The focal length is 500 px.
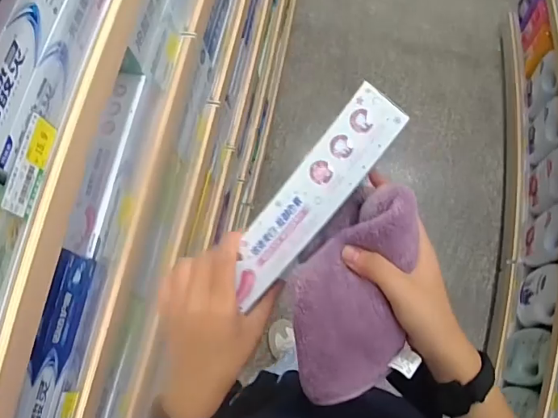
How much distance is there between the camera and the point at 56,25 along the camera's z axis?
352mm

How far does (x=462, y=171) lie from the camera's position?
1.648m

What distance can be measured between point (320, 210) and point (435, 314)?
0.120 m

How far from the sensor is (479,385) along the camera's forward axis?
36.2 cm

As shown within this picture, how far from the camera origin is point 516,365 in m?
1.243

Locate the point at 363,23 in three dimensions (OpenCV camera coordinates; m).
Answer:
(0.329, -0.651, 1.682)

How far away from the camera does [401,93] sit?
5.318 ft

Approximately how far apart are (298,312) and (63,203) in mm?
212

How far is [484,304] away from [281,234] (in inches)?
54.87

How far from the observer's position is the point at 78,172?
40.0cm

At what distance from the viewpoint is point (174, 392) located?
0.369 metres

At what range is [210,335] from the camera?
0.368m

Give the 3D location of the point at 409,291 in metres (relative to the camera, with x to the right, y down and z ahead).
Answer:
(0.100, 0.061, 0.361)

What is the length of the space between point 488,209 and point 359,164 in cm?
144.3

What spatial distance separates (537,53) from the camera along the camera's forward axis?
1447mm

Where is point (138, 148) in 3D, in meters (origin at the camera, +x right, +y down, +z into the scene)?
(-0.164, -0.071, 0.559)
